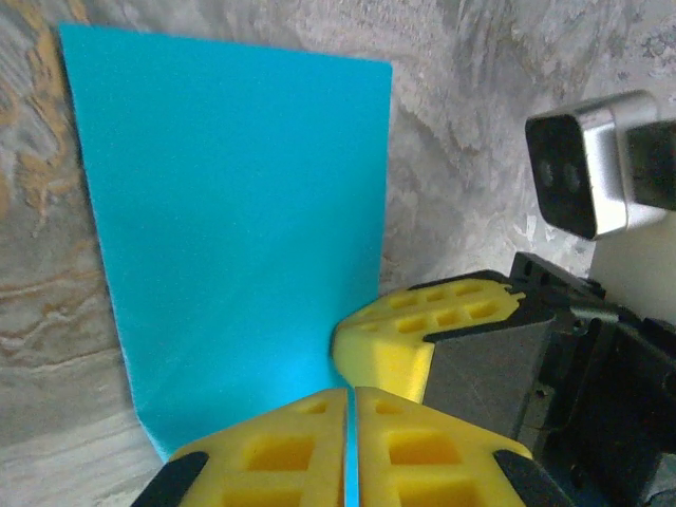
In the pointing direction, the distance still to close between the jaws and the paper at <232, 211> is 2.8 cm.
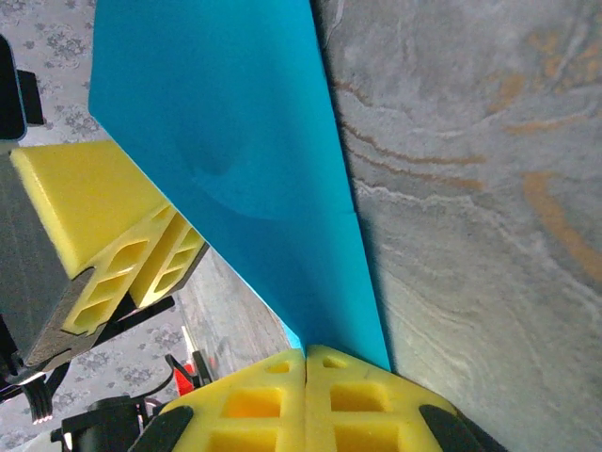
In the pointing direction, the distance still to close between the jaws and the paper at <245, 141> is 1.7 cm.
